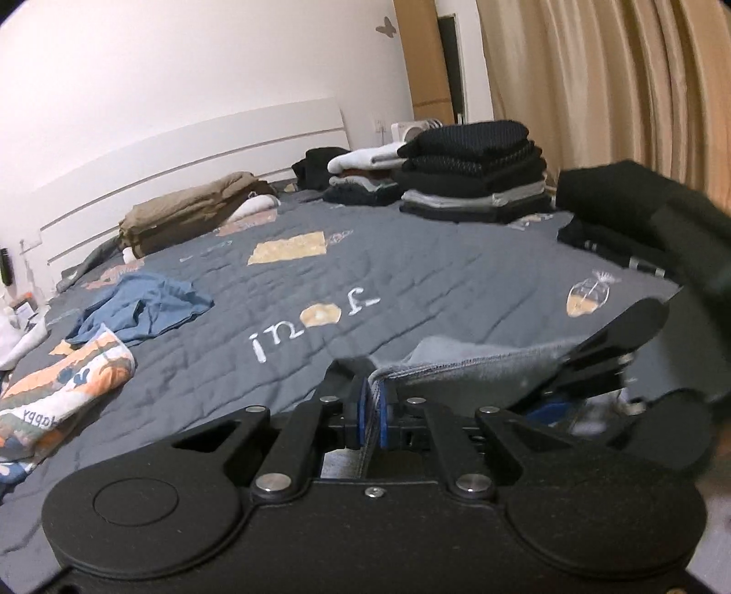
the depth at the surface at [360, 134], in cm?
188.1 cm

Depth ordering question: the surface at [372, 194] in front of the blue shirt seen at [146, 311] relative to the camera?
No

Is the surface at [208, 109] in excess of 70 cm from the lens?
Yes

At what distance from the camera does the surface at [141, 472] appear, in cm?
5.3 cm

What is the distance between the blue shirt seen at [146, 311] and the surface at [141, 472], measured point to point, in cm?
61.5 cm

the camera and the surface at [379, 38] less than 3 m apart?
Yes

